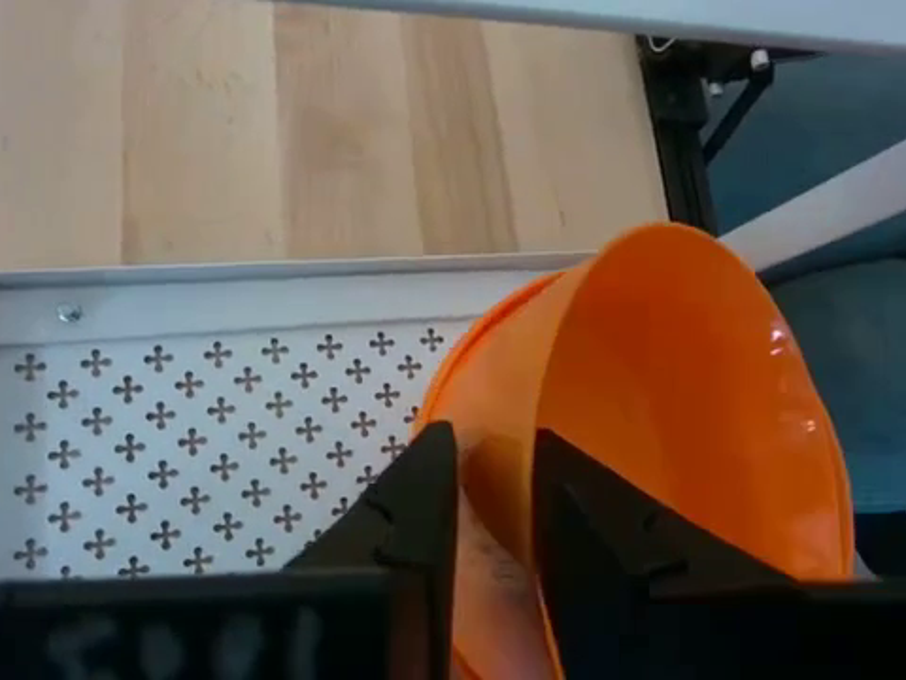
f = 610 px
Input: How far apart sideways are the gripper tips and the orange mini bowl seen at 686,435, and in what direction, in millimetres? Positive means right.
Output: +53
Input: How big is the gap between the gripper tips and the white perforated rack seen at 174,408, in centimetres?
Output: 10.4
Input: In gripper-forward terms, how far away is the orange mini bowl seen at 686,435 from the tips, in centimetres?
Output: 4.5
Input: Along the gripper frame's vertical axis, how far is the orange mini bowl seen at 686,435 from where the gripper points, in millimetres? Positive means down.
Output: +21
